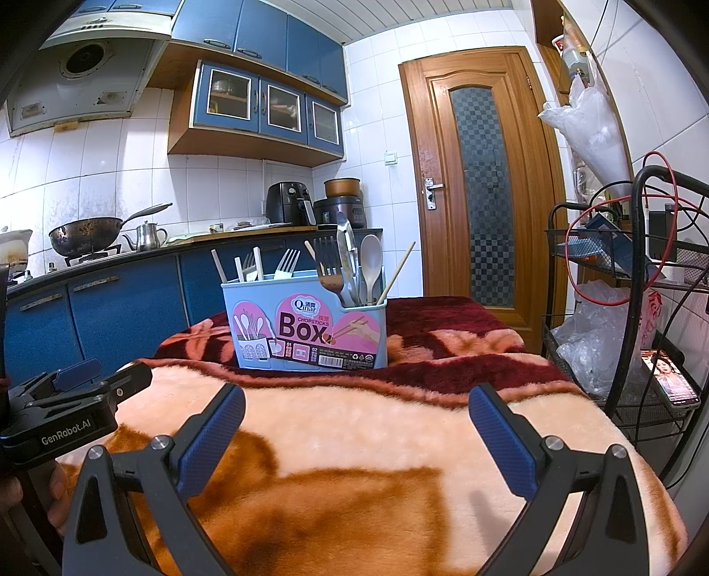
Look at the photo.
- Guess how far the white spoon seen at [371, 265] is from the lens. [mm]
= 314
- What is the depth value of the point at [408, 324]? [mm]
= 419
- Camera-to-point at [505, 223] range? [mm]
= 1219
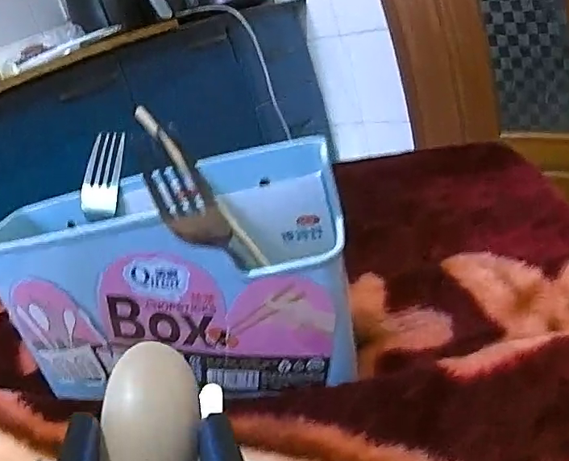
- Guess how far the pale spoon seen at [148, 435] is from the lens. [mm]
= 108
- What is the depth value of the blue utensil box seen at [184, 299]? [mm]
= 218
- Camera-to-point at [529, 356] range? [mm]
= 214
